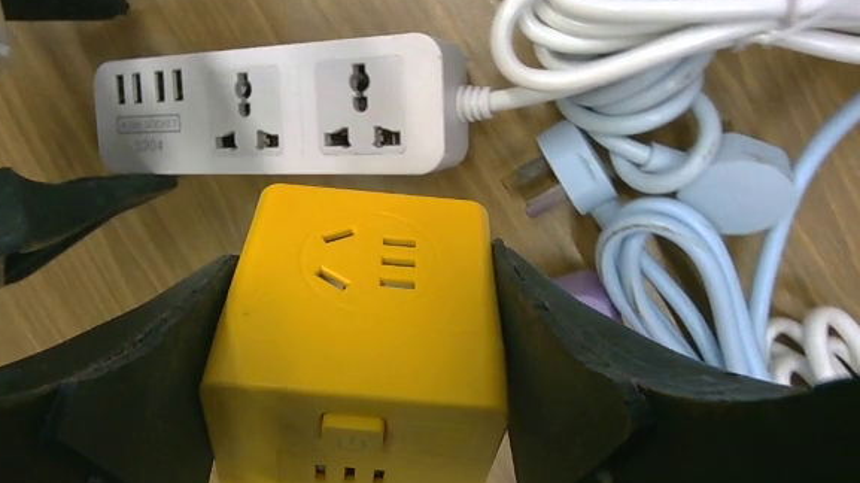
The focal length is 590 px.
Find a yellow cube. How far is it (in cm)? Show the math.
Position in the image: (355, 383)
Edge pixels: (214, 346), (502, 370)
Span in pixels = sqrt((502 - 214)^2 + (370 - 346)^2) = 289 px
Actual span: about 5.7 cm
Distance = focal length * actual span / span in pixels = 590 * 5.7 / 289 = 11.6 cm
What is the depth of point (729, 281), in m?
0.203
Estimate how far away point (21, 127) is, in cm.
30.0
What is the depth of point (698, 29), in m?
0.163
